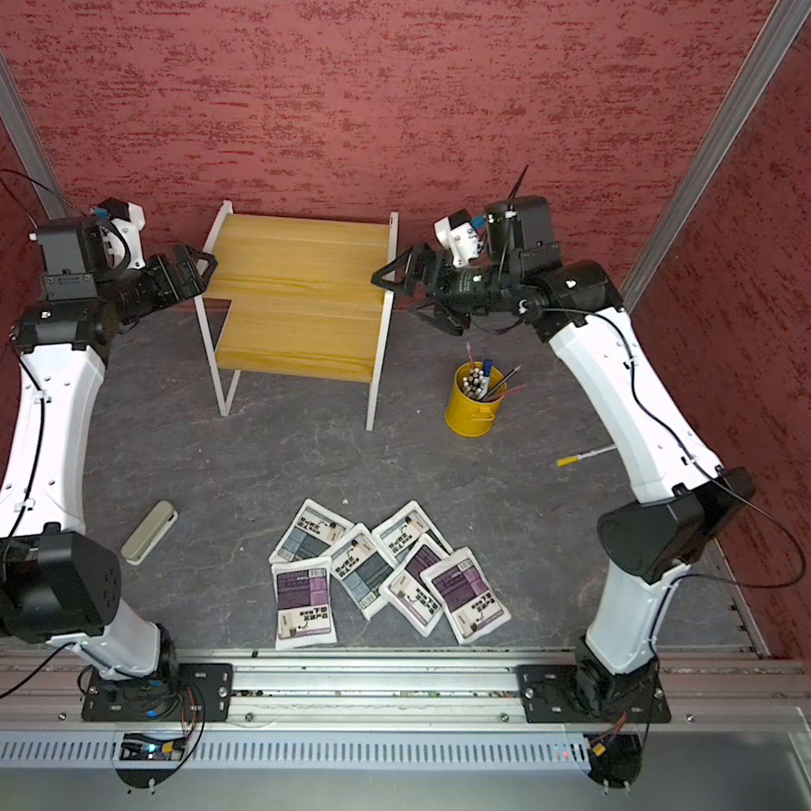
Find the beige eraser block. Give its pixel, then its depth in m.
(154, 529), 0.872 m
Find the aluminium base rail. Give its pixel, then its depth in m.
(435, 692), 0.766 m
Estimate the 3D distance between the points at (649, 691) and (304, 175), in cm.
98.6
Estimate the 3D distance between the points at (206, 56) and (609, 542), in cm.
87.2
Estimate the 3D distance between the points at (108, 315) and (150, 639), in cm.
39.5
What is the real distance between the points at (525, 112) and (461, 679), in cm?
90.2
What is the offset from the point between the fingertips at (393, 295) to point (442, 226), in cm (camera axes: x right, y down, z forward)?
6.2, -8.8, -3.0
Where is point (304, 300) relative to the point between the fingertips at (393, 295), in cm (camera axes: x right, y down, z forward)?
-12.8, 0.1, 5.5
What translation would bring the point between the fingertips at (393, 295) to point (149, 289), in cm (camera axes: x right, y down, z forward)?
-31.1, 0.4, -8.0
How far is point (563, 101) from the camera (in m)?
0.893
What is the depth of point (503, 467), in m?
0.989
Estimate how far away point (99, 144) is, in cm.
95.5
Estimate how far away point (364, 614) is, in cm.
81.6
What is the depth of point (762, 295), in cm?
85.1
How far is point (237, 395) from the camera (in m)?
1.083
